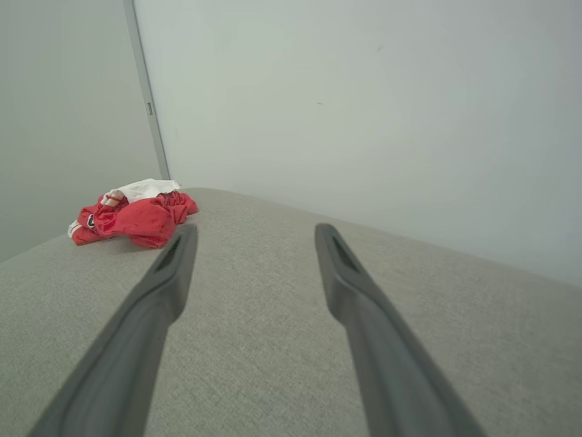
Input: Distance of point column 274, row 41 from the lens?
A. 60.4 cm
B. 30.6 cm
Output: A.
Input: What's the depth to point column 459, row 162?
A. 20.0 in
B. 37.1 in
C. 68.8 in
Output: A.
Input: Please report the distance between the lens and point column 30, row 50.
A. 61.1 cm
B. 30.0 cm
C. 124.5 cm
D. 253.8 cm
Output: A.
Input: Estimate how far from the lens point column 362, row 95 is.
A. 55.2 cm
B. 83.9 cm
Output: A.
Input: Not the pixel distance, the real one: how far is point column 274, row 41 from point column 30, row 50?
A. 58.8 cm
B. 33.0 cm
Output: A.
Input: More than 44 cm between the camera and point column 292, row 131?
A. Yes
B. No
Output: A.
